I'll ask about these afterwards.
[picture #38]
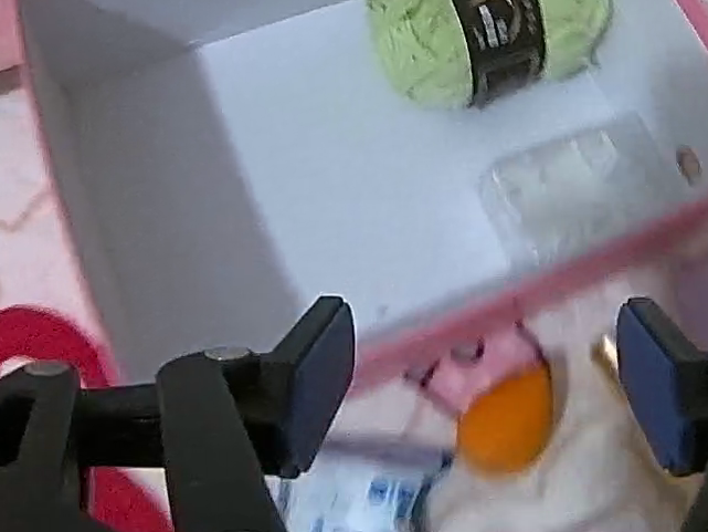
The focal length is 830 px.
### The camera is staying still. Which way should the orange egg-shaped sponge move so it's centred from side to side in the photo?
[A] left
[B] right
[A] left

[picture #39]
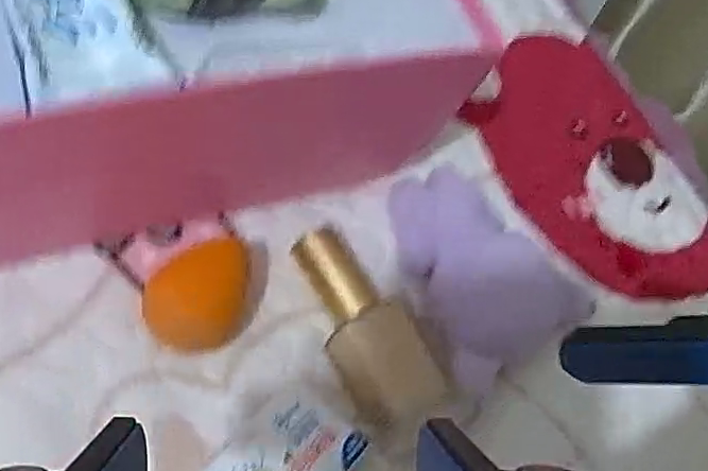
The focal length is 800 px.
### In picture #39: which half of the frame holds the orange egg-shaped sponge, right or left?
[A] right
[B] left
[B] left

